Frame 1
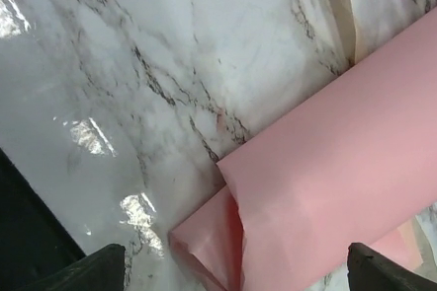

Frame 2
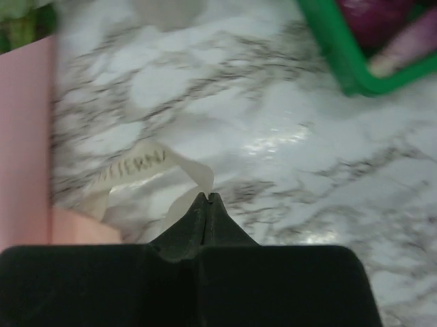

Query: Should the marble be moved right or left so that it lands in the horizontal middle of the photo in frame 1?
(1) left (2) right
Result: (2)
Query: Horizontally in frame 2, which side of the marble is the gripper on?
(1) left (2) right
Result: (1)
